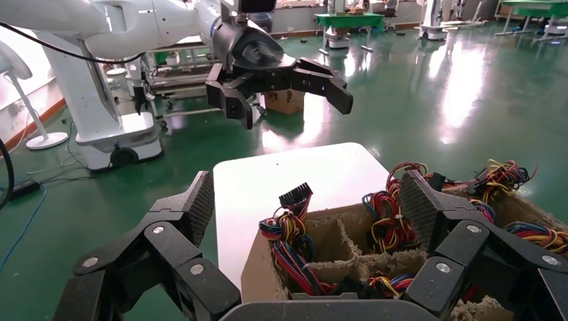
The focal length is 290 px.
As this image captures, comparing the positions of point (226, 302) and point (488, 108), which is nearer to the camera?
point (226, 302)

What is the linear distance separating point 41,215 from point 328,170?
1.868m

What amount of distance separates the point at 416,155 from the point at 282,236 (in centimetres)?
232.1

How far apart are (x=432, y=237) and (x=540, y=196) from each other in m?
2.506

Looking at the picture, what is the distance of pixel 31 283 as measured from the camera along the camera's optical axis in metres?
1.391

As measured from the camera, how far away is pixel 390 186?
0.441 meters

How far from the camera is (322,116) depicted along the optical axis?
3083 mm

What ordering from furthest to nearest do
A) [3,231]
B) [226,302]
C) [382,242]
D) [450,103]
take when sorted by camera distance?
[450,103], [3,231], [382,242], [226,302]

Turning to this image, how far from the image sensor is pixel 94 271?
0.083 metres

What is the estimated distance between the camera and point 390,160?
235.9 cm

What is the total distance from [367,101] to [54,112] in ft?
11.454

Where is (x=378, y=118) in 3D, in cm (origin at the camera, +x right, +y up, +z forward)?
(94.6, 46.0, 297.4)

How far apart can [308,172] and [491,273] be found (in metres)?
0.872

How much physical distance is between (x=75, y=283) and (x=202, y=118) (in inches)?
121.91

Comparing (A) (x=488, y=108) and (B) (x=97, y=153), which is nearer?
(B) (x=97, y=153)

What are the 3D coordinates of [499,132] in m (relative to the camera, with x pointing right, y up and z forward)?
(1.980, 0.288, 2.685)

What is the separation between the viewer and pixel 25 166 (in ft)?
7.333

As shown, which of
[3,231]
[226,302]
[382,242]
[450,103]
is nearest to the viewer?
[226,302]

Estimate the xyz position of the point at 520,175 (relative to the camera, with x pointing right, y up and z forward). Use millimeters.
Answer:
(337, -17, 415)

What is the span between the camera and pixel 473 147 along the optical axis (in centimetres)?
248.0

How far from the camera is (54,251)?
1555 millimetres

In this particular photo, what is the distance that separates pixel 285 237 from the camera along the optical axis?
375 millimetres
